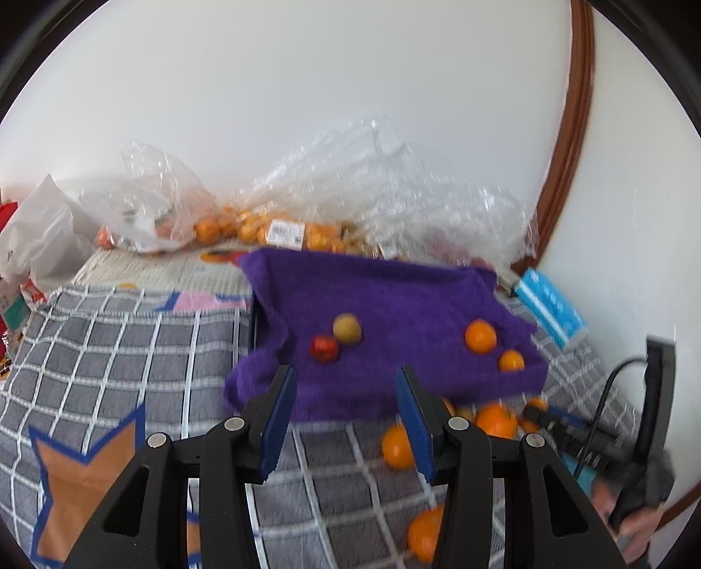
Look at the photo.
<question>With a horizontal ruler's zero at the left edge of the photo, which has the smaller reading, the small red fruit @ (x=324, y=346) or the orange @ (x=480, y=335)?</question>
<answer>the small red fruit</answer>
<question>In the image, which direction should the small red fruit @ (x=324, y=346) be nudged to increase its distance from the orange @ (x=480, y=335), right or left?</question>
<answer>left</answer>
